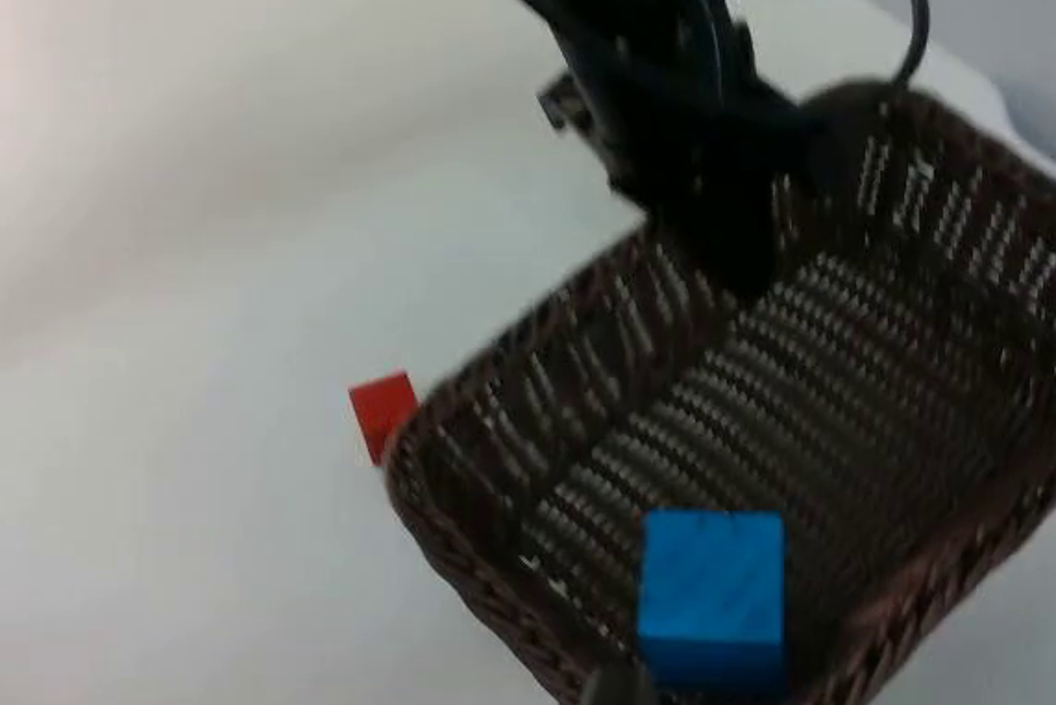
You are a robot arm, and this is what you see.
If a sideways scanning beam hits the big blue block at (712,565) after the red block at (383,402), is it travelling toward the left or right?
Answer: right
If someone viewed this photo upside down, would the big blue block at (712,565) look higher than the red block at (383,402) to them?
Answer: yes
To slide the big blue block at (712,565) away from the centre of the photo, which side of it should I push, right or left?
Answer: left
Taking the top-left corner as the origin, which would have the minimum y pixel coordinate, the red block at (383,402) or the big blue block at (712,565)?
Answer: the red block
